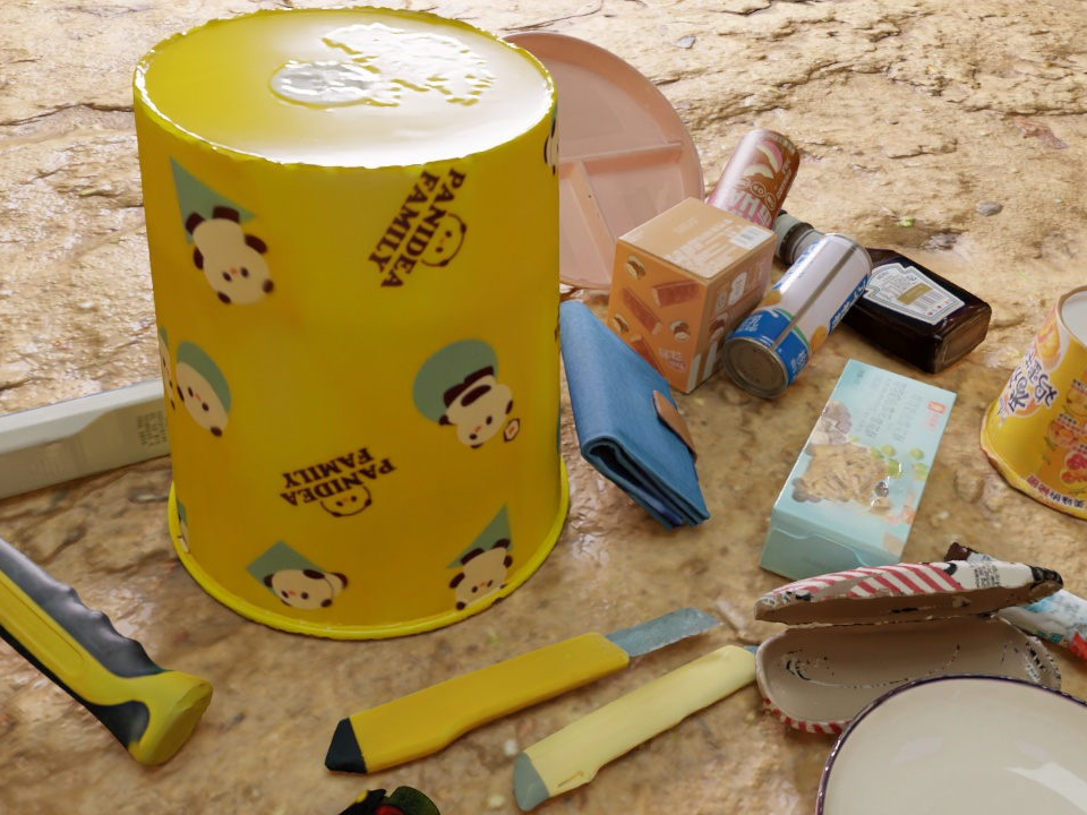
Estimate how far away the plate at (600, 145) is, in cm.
83.1
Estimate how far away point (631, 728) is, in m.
0.501
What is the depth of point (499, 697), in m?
0.507
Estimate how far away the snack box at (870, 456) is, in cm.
63.8
